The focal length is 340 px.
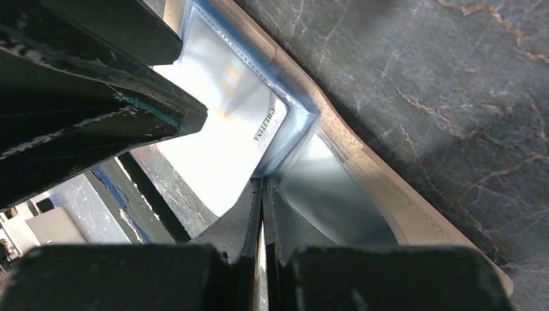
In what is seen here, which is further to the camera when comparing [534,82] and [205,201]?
[205,201]

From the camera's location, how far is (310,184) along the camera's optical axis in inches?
5.05

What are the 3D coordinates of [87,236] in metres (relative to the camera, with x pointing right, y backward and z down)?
(-0.318, -0.562, 0.137)

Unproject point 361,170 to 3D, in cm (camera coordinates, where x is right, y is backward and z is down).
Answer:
(2.8, -11.0, 0.5)

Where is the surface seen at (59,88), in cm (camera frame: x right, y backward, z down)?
(-5.4, -8.1, -1.7)

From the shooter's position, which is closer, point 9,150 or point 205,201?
point 9,150

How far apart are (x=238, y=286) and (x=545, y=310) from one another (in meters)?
0.098

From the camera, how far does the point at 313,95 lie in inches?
4.33

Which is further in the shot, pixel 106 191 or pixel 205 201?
pixel 106 191

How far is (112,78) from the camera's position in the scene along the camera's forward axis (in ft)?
0.266

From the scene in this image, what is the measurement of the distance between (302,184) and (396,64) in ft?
0.191

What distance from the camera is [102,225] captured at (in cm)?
43.7

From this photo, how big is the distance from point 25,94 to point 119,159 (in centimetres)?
21.8

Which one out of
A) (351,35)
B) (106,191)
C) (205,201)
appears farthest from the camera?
(106,191)

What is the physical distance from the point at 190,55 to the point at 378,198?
0.300ft

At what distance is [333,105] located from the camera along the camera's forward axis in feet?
0.364

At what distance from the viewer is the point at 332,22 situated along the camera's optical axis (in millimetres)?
98

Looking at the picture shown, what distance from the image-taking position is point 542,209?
0.277 feet

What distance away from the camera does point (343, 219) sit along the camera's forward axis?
12.4cm

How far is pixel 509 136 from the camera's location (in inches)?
3.21

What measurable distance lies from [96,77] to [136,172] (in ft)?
0.700

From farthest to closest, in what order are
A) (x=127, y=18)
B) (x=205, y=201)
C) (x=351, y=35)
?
1. (x=205, y=201)
2. (x=127, y=18)
3. (x=351, y=35)
